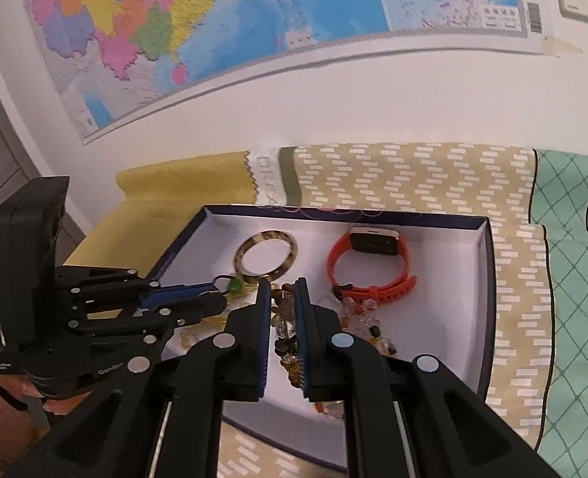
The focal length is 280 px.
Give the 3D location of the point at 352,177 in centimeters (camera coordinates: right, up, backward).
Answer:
(6.5, 6.7, -29.8)

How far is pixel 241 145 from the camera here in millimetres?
367

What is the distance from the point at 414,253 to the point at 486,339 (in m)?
0.10

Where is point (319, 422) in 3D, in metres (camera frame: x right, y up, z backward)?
(0.017, -0.118, -0.150)

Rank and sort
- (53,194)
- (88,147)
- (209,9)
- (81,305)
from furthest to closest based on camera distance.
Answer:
(88,147) > (209,9) > (81,305) > (53,194)

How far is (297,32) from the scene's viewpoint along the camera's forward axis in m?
0.22

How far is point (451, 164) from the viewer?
0.23m

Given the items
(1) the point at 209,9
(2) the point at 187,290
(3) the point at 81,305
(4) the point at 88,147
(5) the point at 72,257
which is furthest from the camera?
(4) the point at 88,147

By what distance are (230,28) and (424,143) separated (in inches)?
9.67

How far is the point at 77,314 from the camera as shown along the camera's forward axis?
0.13 m

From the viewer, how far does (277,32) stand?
227 millimetres

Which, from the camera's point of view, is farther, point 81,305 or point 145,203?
point 145,203

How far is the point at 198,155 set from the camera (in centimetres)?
42.0

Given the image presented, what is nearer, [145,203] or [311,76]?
[311,76]

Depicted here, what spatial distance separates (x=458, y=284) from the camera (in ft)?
0.60

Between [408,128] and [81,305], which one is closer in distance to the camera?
[81,305]

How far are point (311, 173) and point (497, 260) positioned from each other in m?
0.22

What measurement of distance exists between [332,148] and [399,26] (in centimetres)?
15.1

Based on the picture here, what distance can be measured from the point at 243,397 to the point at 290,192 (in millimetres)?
296

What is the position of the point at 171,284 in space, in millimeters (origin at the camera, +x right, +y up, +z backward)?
(-127, -49, -268)

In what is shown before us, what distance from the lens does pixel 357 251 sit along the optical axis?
0.771 ft

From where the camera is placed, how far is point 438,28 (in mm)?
165

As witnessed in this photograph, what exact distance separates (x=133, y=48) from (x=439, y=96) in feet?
1.39
